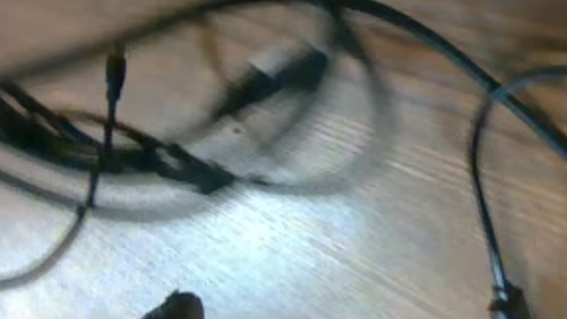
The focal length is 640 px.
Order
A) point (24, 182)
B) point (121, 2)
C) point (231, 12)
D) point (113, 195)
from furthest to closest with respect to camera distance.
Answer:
point (24, 182)
point (113, 195)
point (121, 2)
point (231, 12)

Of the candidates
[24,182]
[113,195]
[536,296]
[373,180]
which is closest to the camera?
[536,296]

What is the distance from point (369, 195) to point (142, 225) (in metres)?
0.172

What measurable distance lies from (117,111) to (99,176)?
46mm

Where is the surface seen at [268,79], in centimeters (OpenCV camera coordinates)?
(-0.5, -3.5, 27.9)

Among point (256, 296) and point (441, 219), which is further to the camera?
point (256, 296)

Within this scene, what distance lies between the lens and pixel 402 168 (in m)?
0.226

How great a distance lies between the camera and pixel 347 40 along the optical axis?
0.789 ft

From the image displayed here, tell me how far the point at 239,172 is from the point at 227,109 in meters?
0.030

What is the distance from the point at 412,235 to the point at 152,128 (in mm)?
179

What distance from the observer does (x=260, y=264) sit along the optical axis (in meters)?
0.295

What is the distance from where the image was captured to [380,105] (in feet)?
0.758

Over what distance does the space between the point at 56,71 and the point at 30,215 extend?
0.369ft

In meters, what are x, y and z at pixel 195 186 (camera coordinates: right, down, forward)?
(-0.041, 0.012, 0.330)

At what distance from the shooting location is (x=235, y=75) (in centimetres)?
29.7

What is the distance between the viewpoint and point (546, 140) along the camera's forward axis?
0.180 metres

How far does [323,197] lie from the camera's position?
0.852 ft

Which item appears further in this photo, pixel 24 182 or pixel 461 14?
pixel 24 182

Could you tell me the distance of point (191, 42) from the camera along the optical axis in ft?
1.054

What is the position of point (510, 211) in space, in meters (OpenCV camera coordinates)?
(0.071, 0.017, 0.194)

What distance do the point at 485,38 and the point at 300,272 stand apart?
130 mm

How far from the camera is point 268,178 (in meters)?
0.285

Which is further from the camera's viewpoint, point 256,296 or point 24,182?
point 24,182
